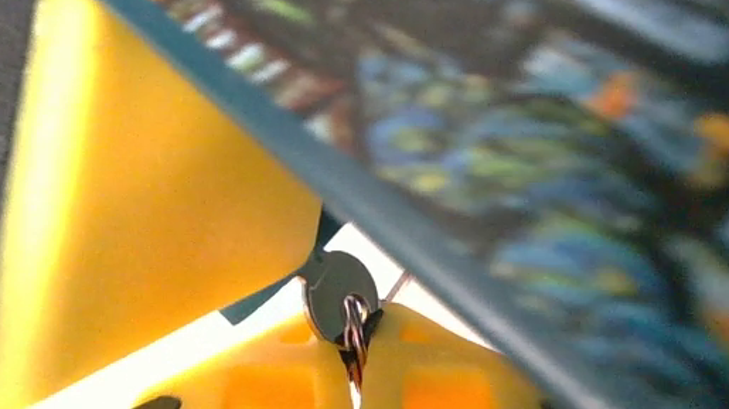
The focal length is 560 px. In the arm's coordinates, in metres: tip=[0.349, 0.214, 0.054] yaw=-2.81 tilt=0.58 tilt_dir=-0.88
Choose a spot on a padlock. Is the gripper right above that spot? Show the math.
Padlock: pixel (343, 282)
Going straight down, the gripper lands at: (397, 286)
Gap right in the image: about -0.001 m
Gap up in the image: about 0.011 m
Image right, in the arm's axes = (cos(yaw), sin(yaw)) = (cos(-2.81), sin(-2.81)) = (-0.946, -0.326)
Image up, in the arm's axes = (-sin(yaw), cos(yaw)) = (0.326, -0.946)
Move = gap right * image right + gap up * image up = -0.001 * (-0.946, -0.326) + 0.011 * (0.326, -0.946) = (0.005, -0.010) m
New position = tip + move = (0.349, 0.214) + (0.005, -0.010) = (0.354, 0.204) m
Length of the move = sqrt(0.005^2 + (-0.010)^2) = 0.011 m
Lined up (within 0.02 m)? 0.011 < 0.02, so yes
